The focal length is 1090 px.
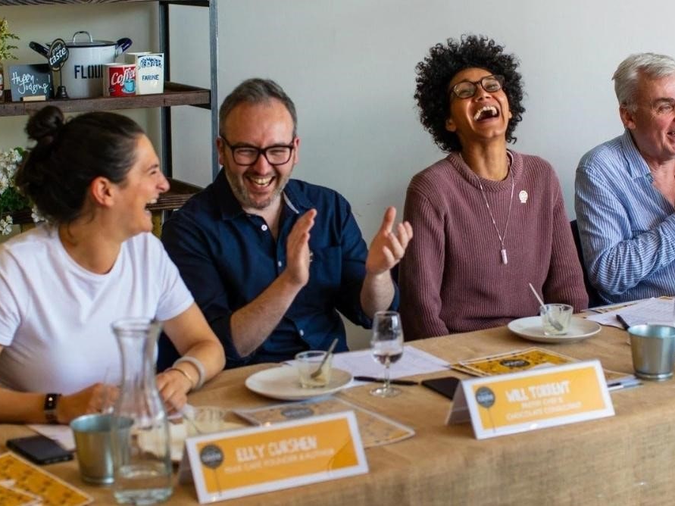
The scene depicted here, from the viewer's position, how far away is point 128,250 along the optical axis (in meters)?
2.11

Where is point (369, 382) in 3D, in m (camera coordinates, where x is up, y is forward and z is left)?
(-0.24, 2.00, -0.06)

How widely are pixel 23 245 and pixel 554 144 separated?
2.45 meters

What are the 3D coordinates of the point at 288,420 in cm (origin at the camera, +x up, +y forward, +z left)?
(-27, 178, 8)

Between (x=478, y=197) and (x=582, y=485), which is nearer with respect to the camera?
(x=582, y=485)

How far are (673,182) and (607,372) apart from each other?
1324mm

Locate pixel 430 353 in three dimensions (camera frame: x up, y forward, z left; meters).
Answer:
(-0.20, 2.20, -0.19)

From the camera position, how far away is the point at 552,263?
303 cm

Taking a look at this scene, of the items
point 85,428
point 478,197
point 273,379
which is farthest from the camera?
point 478,197

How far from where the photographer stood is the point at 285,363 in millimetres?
2103

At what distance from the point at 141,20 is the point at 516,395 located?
6.51 ft

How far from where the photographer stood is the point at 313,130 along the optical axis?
11.6 ft

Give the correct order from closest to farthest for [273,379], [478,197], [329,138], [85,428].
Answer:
1. [85,428]
2. [273,379]
3. [478,197]
4. [329,138]

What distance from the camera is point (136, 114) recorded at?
3.32 meters

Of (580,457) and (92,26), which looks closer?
(580,457)

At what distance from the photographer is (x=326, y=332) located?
8.50ft

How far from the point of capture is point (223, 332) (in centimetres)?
236

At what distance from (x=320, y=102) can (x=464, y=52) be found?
0.62 meters

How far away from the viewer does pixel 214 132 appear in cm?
325

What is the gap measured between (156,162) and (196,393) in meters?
0.44

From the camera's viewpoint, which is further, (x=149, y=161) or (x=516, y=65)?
(x=516, y=65)

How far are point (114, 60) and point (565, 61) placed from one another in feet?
5.52

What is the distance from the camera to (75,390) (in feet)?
6.61
